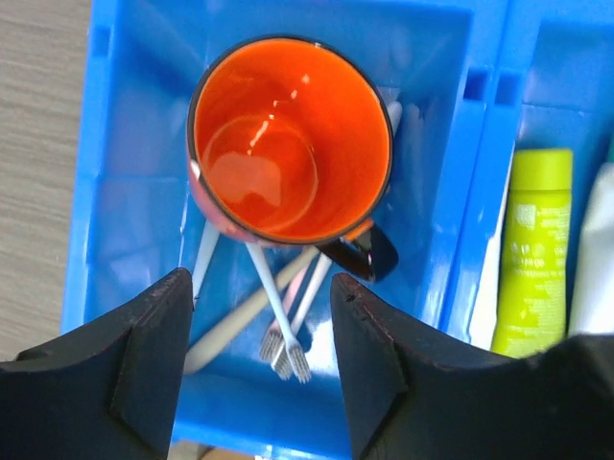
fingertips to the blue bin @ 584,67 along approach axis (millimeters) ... 115
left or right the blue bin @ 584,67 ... right
